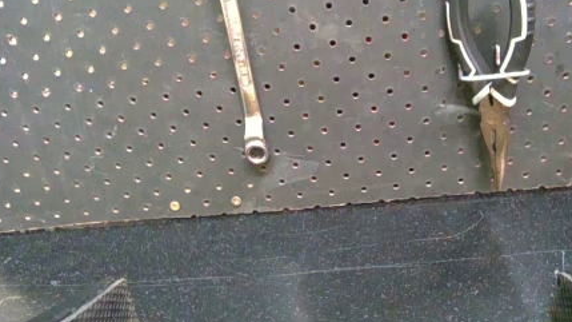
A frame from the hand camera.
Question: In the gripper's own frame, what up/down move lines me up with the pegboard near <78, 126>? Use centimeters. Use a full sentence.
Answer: The gripper's vertical error to the pegboard near <78, 126>, expressed in its own frame, is 7cm down.

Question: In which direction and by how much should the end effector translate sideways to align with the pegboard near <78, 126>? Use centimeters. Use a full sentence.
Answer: Seen from the wrist camera, the pegboard near <78, 126> is offset from the fingertips by 21cm left.

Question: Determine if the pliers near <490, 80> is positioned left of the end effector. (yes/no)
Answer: no

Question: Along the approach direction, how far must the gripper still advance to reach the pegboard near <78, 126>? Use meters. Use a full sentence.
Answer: In the pointing direction, the distance still to close between the jaws and the pegboard near <78, 126> is 0.22m.

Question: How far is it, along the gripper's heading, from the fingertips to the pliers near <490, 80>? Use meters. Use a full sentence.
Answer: Moving straight along its axis, the tool tip reaches the level of the pliers near <490, 80> after 0.21m.

